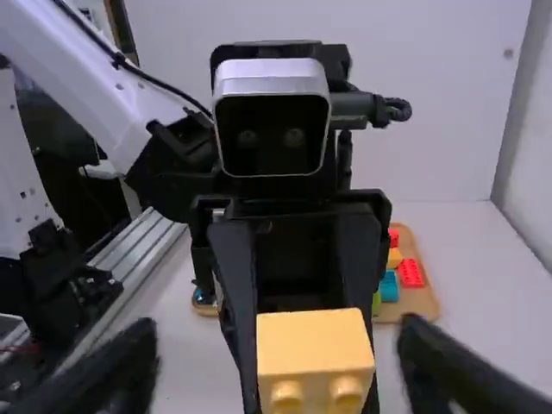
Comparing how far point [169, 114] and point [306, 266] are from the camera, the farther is point [169, 114].
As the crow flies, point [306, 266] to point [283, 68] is 3.7 in.
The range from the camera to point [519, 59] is 24.9 in.
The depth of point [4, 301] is 15.6 in.
